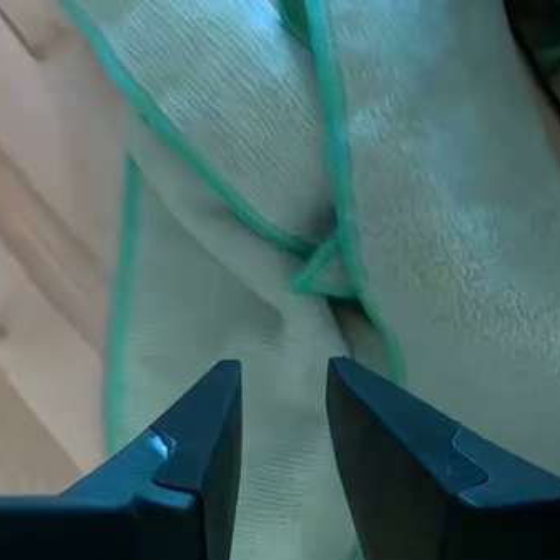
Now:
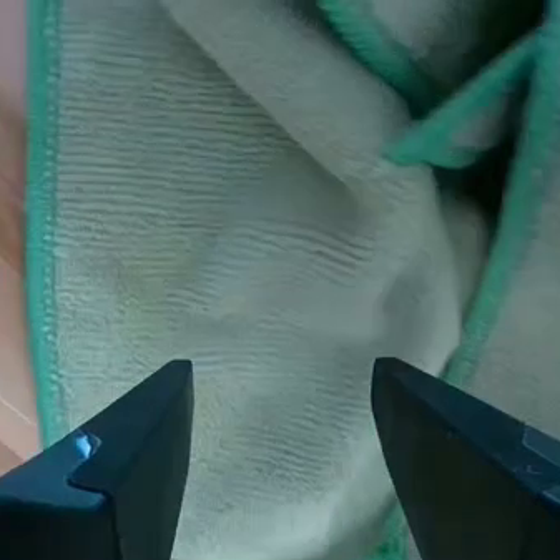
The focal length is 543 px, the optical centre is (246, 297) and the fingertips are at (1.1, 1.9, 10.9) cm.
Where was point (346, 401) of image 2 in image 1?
[298, 449]
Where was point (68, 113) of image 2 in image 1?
[138, 276]
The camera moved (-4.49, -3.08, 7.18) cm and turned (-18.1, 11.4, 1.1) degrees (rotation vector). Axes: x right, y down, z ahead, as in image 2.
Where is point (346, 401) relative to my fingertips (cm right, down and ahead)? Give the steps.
Match in image 1: (298, 449)
Lens distortion: small
With the camera's turn undone = (298, 449) rotated by (18.1, -11.4, -1.1) degrees = (190, 273)
Parallax in x = 190 - 346 = -156 px
Pixels from centre = 190 - 246 = -56 px
Depth = (focal length * move right - pixels from centre * move ahead) / parallax = (543 * (-4.49) - (-56) * 7.18) / (-156) = (-2438.07 - (-402.08)) / (-156) = -2035.99 / (-156) = 13.1 cm
Right of the camera = (x - centre x) * depth / focal length = (346 - 246) * 13.1 / 543 = 2.4 cm
Down from the camera = (y - centre y) * depth / focal length = (401 - 297) * 13.1 / 543 = 2.5 cm
From the fingertips = (right, down, depth) - fingertips = (2.4, 2.5, 13.1) - (1.1, 1.9, 10.9) = (1.3, 0.6, 2.2) cm
Between the fingers? no
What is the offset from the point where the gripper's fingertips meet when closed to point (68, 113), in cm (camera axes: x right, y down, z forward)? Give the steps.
Match in image 1: (138, 276)
Lens distortion: small
With the camera's turn undone = (138, 276) rotated by (18.1, -11.4, -1.1) degrees = (4, 91)
Parallax in x = 4 - 68 = -64 px
Pixels from centre = 4 - 246 = -242 px
Depth = (focal length * move right - pixels from centre * move ahead) / parallax = (543 * (-4.49) - (-242) * 7.18) / (-64) = (-2438.07 - (-1737.56)) / (-64) = -700.51 / (-64) = 10.9 cm
Right of the camera = (x - centre x) * depth / focal length = (68 - 246) * 10.9 / 543 = -3.6 cm
Down from the camera = (y - centre y) * depth / focal length = (113 - 297) * 10.9 / 543 = -3.7 cm
From the fingertips = (right, down, depth) - fingertips = (-3.6, -3.7, 10.9) - (1.1, 1.9, 10.9) = (-4.7, -5.6, 0.0) cm
Between the fingers? no
